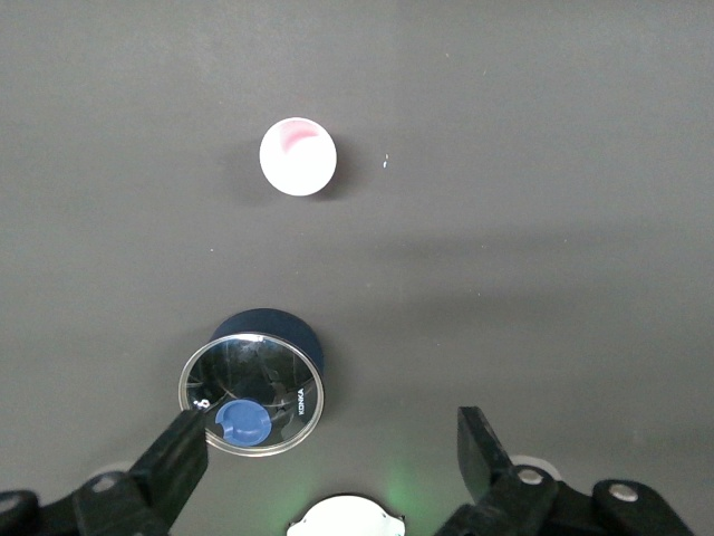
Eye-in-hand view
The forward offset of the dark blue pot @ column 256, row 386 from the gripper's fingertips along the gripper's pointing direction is 34.3 cm.
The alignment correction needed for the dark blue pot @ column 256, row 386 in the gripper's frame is 11.5 cm to the left and 10.4 cm down.
